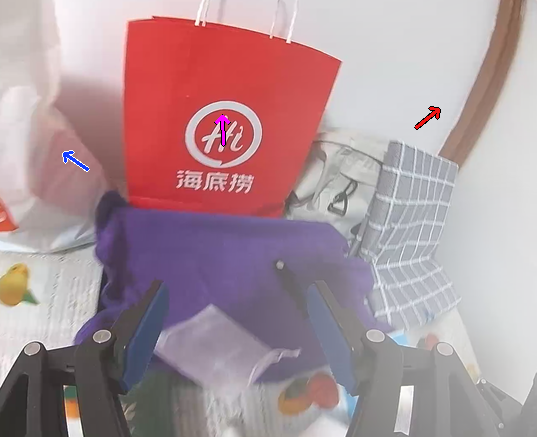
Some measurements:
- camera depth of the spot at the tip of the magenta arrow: 10.0 inches
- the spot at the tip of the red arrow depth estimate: 18.6 inches
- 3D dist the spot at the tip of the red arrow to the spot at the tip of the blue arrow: 27.6 inches
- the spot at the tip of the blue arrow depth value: 7.7 inches
